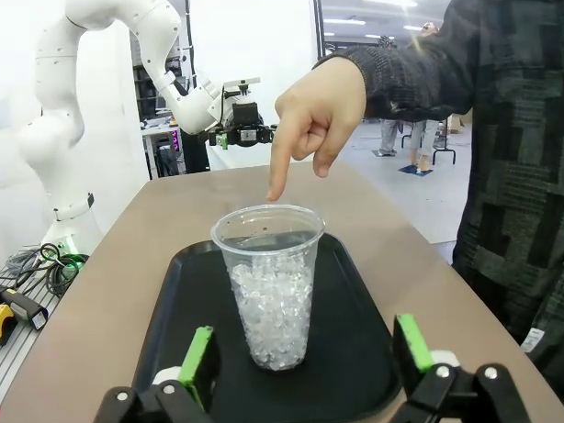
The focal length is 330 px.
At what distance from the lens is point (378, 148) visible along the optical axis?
4.647 metres

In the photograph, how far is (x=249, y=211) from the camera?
11.61 inches

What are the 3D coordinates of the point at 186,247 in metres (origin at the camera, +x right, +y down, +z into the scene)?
(-0.152, 0.057, 0.508)

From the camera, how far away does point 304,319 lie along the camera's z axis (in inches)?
10.97

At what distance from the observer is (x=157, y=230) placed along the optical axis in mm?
601

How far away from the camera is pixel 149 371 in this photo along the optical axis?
292 millimetres

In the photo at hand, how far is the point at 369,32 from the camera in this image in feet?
18.237

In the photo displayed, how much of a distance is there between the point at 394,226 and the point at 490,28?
375mm

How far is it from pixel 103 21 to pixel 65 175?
369 mm

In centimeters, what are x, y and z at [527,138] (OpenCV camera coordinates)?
(29.9, -9.2, 31.4)

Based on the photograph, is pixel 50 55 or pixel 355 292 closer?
pixel 355 292

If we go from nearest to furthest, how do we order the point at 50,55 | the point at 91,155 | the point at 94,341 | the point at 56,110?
the point at 94,341, the point at 50,55, the point at 56,110, the point at 91,155

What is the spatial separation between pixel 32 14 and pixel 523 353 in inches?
90.52

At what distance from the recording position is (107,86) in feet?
4.791

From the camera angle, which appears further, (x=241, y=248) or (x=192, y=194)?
(x=192, y=194)

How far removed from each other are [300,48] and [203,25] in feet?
2.279

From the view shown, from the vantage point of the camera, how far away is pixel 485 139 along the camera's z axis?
1.285 feet

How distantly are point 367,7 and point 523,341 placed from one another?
596.2 centimetres

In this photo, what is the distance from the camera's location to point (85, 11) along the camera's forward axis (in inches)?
20.26

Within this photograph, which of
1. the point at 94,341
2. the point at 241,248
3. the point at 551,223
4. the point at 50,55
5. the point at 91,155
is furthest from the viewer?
the point at 91,155

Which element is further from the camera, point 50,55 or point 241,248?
point 50,55

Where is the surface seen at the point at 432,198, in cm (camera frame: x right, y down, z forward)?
(143.7, -13.0, 292.0)

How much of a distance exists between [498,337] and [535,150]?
0.225 metres
